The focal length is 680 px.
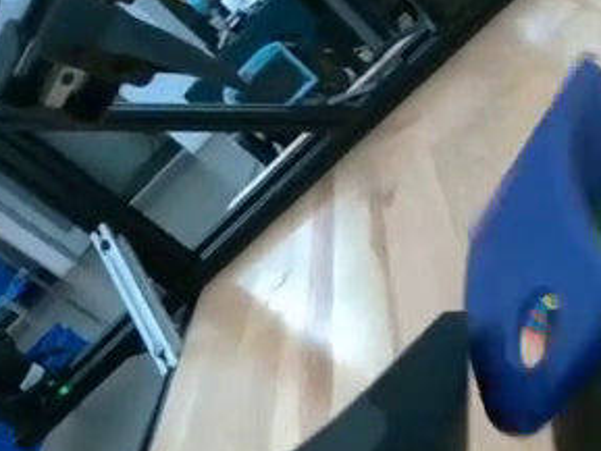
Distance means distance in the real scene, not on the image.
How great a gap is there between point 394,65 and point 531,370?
20.12 inches

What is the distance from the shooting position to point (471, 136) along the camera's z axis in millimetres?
412

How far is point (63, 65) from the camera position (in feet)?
1.004

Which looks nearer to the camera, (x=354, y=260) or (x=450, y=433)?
(x=450, y=433)

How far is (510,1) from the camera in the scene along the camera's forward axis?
1.713 feet

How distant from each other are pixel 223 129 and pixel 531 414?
0.534 m

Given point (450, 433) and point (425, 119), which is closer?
point (450, 433)

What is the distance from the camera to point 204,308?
24.51 inches

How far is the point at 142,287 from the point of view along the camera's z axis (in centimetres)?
61.8

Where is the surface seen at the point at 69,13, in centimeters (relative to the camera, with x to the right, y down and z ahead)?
(-8.7, -8.2, 28.1)

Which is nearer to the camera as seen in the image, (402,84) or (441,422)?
(441,422)

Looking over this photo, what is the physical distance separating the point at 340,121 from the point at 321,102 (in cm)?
2.4

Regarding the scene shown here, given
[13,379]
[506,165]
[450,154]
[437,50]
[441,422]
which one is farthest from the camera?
[13,379]

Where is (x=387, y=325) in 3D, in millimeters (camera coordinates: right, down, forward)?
(45, 51, 341)

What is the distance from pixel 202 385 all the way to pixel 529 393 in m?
0.433

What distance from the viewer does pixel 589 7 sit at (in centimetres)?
39.9

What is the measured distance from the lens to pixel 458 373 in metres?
0.080

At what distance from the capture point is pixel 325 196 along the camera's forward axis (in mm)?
563

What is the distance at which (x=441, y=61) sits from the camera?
550 millimetres

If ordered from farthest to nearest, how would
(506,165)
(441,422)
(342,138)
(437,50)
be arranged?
(342,138)
(437,50)
(506,165)
(441,422)

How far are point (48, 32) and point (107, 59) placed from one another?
24 millimetres

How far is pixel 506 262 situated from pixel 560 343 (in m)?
0.018

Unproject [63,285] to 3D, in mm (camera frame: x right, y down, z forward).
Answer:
(-1442, 377, 4592)
